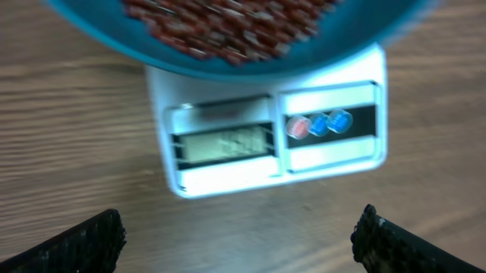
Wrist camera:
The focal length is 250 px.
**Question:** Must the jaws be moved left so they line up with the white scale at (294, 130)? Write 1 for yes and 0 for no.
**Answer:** 0

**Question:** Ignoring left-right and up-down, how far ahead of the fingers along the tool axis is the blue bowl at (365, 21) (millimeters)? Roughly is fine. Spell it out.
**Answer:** Fifty-seven millimetres.

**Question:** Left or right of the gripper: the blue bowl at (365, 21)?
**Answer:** Right.

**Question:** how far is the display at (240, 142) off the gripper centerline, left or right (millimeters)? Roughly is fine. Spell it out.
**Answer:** Left by two millimetres.

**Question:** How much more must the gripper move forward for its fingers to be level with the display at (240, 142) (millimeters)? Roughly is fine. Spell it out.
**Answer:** Seventy-four millimetres.

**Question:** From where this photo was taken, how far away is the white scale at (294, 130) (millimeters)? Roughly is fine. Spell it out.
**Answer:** One hundred sixty-six millimetres.

